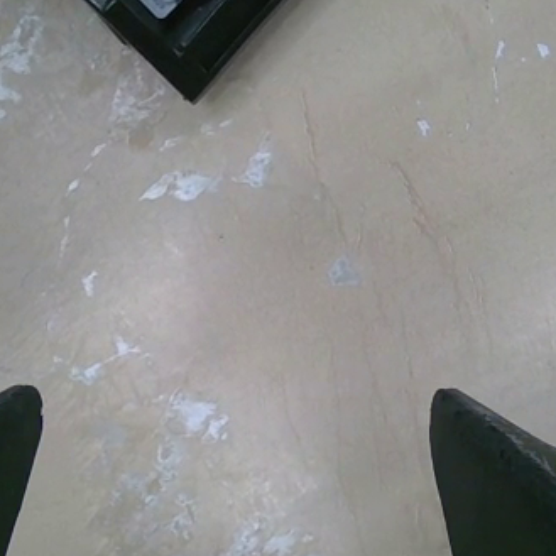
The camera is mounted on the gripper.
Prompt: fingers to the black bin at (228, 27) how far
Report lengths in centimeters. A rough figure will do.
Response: The gap is 21 cm.

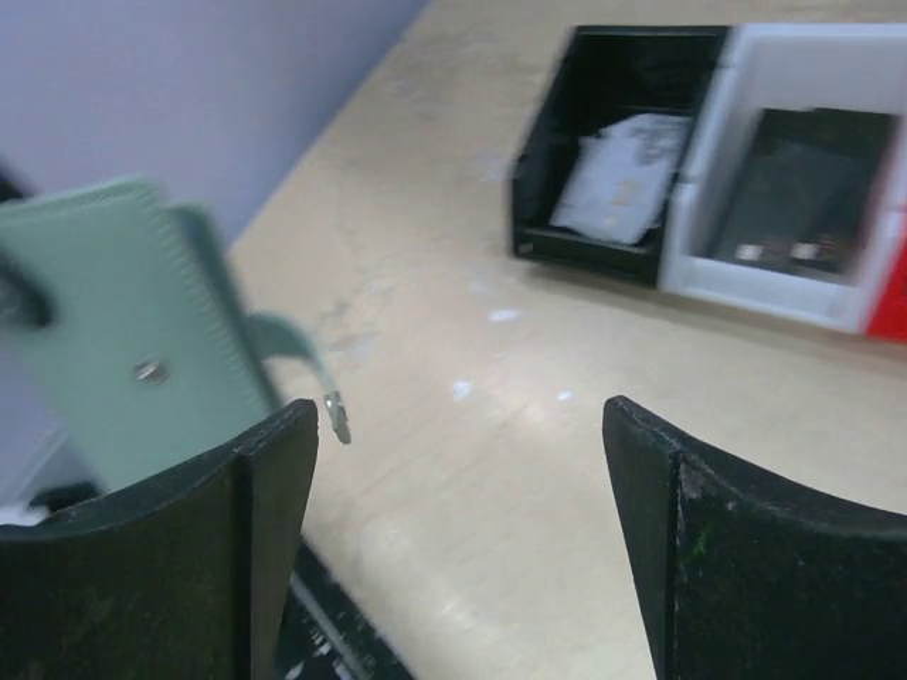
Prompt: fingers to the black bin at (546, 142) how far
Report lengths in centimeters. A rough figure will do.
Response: The gap is 33 cm.

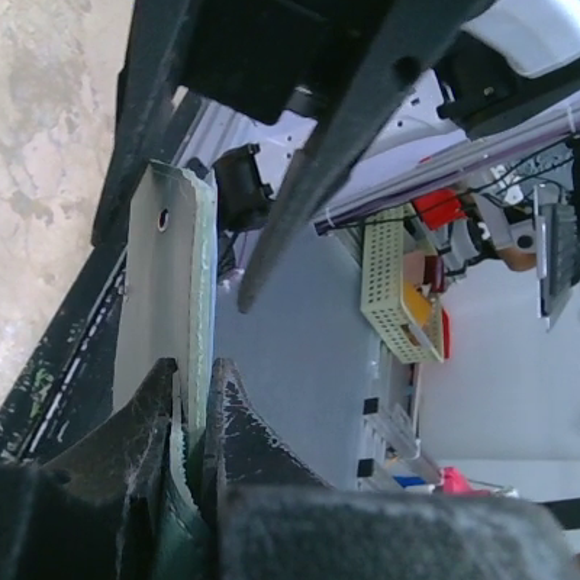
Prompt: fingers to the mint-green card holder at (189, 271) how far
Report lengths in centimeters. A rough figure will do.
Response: The gap is 3 cm.

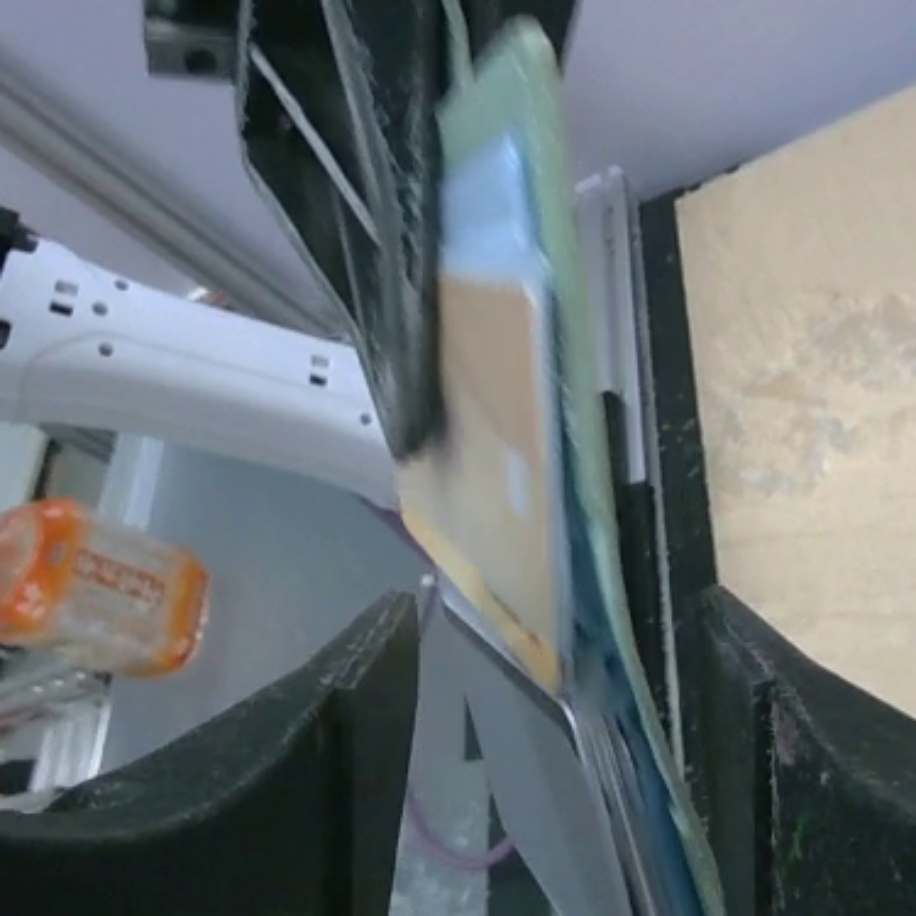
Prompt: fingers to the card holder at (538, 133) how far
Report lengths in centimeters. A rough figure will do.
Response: The gap is 7 cm.

